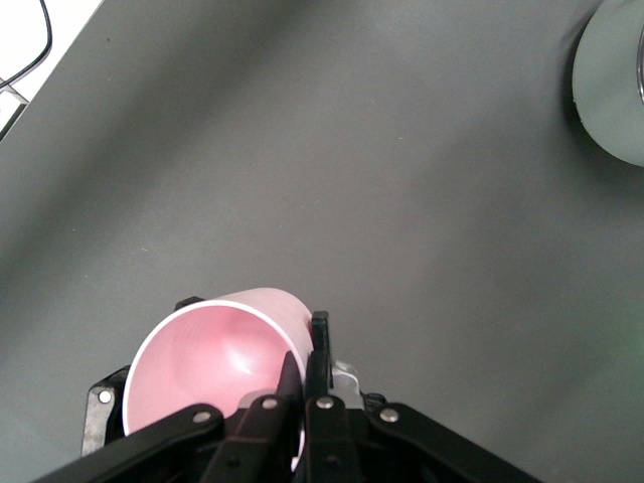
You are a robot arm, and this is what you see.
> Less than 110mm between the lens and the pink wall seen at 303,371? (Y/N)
N
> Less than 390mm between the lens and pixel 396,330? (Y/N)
N
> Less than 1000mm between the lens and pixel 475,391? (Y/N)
Y
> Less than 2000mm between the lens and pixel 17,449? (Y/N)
Y
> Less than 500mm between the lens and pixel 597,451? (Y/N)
N
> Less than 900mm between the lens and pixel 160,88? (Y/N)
Y
